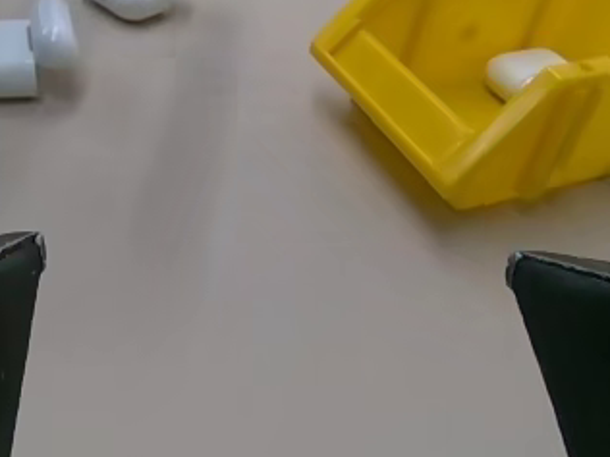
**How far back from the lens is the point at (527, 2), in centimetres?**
42.6 cm.

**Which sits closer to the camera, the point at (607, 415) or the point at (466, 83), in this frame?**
The point at (607, 415).

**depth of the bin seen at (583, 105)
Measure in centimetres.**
32.2 cm.

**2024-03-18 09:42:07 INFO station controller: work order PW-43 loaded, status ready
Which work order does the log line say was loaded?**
PW-43

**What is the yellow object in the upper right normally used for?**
It is normally used for holding and sorting small items.

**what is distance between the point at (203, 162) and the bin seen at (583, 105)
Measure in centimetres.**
15.9 cm.

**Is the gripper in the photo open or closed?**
The gripper is open, with its two fingers spread wide apart.

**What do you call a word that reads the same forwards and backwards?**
A palindrome

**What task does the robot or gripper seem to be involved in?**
It seems to be picking up small white objects and placing them in a container.

